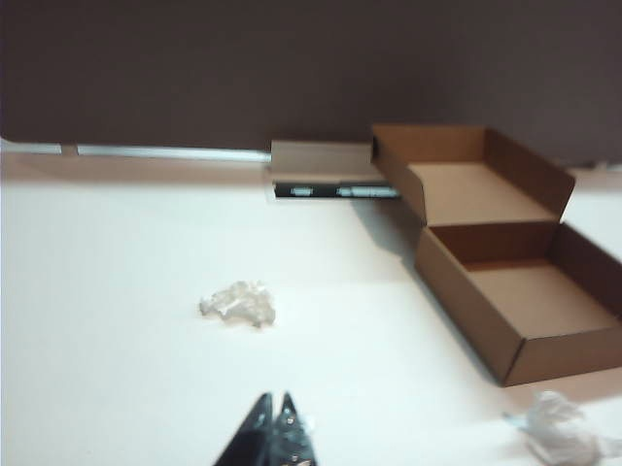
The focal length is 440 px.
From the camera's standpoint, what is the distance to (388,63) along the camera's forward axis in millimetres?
695

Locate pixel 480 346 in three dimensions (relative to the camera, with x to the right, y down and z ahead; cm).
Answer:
(15.7, 10.9, 43.1)

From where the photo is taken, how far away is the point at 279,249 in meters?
0.554

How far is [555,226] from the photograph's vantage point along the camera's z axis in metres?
0.577

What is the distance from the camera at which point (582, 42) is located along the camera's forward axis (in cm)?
72.6

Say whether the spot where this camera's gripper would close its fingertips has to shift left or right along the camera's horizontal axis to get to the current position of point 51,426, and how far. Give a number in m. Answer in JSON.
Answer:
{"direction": "left", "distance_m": 0.191}

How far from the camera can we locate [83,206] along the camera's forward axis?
589 mm

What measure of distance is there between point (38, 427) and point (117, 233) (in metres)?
0.264

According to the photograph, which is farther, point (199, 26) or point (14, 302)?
point (199, 26)

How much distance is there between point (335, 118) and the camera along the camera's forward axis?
0.739 metres

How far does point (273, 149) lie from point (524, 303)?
0.439 metres

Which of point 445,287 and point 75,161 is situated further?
point 75,161

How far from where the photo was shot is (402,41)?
67.8 cm

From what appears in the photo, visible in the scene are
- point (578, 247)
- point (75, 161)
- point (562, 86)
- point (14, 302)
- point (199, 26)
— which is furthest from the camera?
point (562, 86)

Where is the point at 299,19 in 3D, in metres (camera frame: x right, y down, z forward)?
(-0.028, -0.309, 0.638)

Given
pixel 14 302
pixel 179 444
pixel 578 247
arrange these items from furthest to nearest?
pixel 578 247 → pixel 14 302 → pixel 179 444

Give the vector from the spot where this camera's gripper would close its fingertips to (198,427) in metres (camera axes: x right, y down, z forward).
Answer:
(-0.084, 0.111, 0.247)

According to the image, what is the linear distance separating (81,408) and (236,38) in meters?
0.517

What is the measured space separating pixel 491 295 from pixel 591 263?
0.134 meters

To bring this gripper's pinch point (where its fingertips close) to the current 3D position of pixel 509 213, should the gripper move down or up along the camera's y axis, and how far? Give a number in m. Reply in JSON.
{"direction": "up", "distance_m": 0.065}

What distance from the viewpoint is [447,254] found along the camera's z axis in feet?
1.564

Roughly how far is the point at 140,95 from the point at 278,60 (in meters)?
0.215

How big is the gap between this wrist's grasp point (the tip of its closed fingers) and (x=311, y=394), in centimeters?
29.9

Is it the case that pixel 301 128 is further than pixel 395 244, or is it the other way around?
pixel 301 128

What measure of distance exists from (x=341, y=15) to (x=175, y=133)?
0.315m

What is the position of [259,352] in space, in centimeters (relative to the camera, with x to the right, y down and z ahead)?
(-5.6, 11.0, 41.0)

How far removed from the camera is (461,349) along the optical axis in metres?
0.441
